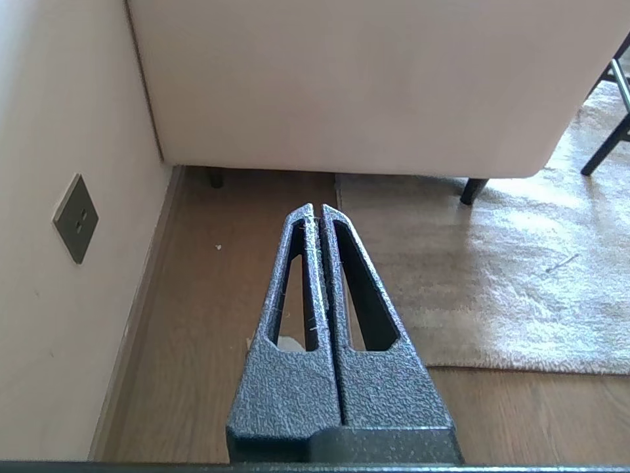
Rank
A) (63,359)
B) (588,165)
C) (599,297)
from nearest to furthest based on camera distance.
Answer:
(63,359), (599,297), (588,165)

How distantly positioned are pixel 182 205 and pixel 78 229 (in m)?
0.52

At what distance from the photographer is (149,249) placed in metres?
0.86

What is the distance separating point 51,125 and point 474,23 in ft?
2.18

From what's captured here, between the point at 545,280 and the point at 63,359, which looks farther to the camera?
the point at 545,280

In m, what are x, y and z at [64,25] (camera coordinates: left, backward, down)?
(0.295, -0.483, -0.248)

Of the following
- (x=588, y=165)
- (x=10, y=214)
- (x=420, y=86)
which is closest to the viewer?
(x=10, y=214)

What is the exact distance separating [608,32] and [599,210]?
0.55 meters

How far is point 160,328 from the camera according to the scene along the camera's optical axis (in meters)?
0.83

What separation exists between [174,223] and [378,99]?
537 mm

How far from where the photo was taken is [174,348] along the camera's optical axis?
0.81 metres

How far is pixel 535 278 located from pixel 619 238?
291 mm

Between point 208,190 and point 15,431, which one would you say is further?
point 208,190

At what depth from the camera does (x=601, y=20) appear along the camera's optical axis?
0.75 meters

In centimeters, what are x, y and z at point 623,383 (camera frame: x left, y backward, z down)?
(-58.6, -86.6, 28.1)

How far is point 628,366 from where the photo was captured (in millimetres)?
883

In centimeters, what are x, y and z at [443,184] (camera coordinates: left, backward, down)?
(-33.9, -118.4, -13.7)

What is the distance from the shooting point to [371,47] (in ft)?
2.48

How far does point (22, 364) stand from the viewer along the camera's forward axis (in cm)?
42.5

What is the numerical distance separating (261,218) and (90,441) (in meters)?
0.60

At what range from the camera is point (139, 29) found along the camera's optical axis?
2.309ft

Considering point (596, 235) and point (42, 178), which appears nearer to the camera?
point (42, 178)

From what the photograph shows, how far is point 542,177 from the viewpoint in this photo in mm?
1248
